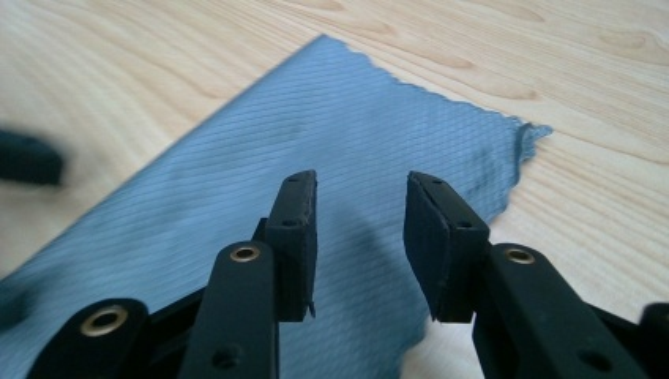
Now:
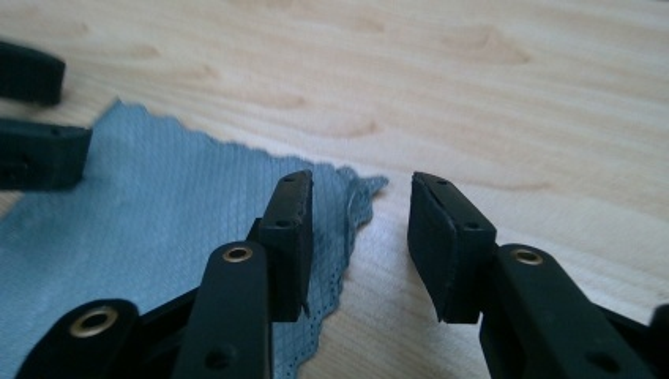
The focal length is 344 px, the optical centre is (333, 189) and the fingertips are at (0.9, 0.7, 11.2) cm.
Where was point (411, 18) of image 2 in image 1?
[571, 14]
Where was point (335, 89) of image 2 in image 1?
[499, 60]
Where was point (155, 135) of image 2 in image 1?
[349, 64]
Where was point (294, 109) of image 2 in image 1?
[463, 70]
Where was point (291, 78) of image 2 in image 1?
[460, 45]
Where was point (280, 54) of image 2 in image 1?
[450, 26]
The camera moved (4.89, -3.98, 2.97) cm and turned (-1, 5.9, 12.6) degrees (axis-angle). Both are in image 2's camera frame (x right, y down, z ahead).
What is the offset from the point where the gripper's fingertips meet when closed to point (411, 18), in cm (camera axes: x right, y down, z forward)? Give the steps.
Same point in image 1: (571, 14)
Lens distortion: small
With the camera's turn undone = (571, 14) rotated by (1, -5.9, -12.6) degrees = (483, -25)
Parallax in x = 483 − 411 = 72 px
Pixels from centre = 483 − 333 = 150 px
Depth = (focal length × move right − pixels from centre × move ahead) / parallax = (344 × 4.89 − 150 × 2.97) / 72 = (1682.16 − 445.5) / 72 = 1236.66 / 72 = 17.2 cm
Right of the camera = (x − centre x) × depth / focal length = (411 − 333) × 17.2 / 344 = 3.9 cm
Down from the camera = (y − centre y) × depth / focal length = (18 − 189) × 17.2 / 344 = -8.5 cm
From the fingertips = (right, down, depth) − fingertips = (3.9, -8.5, 17.2) − (0.9, 0.7, 11.2) = (3.0, -9.2, 6.0) cm
Between the fingers? no
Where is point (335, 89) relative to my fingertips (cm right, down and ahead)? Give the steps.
Same point in image 1: (499, 60)
Lens distortion: small
With the camera's turn undone = (499, 60) rotated by (1, -5.9, -12.6) degrees = (427, 30)
Parallax in x = 427 − 335 = 92 px
Pixels from centre = 427 − 333 = 94 px
Depth = (focal length × move right − pixels from centre × move ahead) / parallax = (344 × 4.89 − 94 × 2.97) / 92 = (1682.16 − 279.18) / 92 = 1402.98 / 92 = 15.2 cm
Right of the camera = (x − centre x) × depth / focal length = (335 − 333) × 15.2 / 344 = 0.1 cm
Down from the camera = (y − centre y) × depth / focal length = (89 − 189) × 15.2 / 344 = -4.4 cm
From the fingertips = (right, down, depth) − fingertips = (0.1, -4.4, 15.2) − (0.9, 0.7, 11.2) = (-0.8, -5.1, 4.0) cm
Between the fingers? no
